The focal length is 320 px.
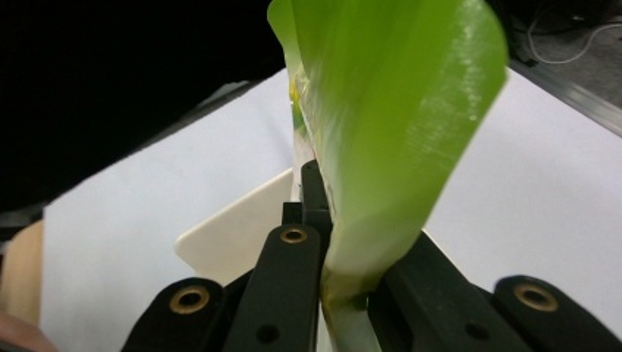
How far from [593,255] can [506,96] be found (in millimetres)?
146

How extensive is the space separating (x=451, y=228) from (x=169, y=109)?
113.8 centimetres

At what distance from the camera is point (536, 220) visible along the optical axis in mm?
226

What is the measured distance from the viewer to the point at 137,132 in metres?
1.17

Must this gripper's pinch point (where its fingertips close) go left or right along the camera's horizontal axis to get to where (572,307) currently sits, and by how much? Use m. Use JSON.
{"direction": "right", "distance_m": 0.038}

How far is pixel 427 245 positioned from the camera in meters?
0.07

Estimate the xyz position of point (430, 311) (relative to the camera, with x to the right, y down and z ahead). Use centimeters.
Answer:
(2.1, 2.4, 5.5)

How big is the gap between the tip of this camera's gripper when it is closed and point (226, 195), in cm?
21.9

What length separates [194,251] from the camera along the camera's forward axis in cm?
19.5

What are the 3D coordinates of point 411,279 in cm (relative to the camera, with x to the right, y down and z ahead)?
(2.0, 2.1, 6.3)

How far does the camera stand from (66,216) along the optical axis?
13.83 inches

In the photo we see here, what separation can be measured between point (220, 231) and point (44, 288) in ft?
0.82

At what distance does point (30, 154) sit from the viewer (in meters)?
1.06

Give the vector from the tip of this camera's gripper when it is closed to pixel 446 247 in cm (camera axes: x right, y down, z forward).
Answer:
(9.1, 4.6, 12.2)

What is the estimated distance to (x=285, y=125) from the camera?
336mm

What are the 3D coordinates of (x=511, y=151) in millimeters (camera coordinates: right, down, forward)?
(163, -19, 257)

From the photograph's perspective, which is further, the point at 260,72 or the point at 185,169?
the point at 260,72

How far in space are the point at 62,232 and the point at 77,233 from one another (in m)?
0.02

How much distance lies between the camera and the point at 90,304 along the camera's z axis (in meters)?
0.29

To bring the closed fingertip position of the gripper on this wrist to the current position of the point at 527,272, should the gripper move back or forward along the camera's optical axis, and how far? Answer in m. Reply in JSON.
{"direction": "forward", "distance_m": 0.098}

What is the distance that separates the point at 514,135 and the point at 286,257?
0.875ft

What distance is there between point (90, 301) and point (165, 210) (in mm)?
103

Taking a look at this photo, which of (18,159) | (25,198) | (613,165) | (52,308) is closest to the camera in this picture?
(613,165)

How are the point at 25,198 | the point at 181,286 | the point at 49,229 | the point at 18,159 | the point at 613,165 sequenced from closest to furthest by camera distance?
the point at 181,286 → the point at 613,165 → the point at 49,229 → the point at 18,159 → the point at 25,198

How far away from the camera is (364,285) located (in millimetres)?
71

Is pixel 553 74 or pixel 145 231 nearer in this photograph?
pixel 145 231
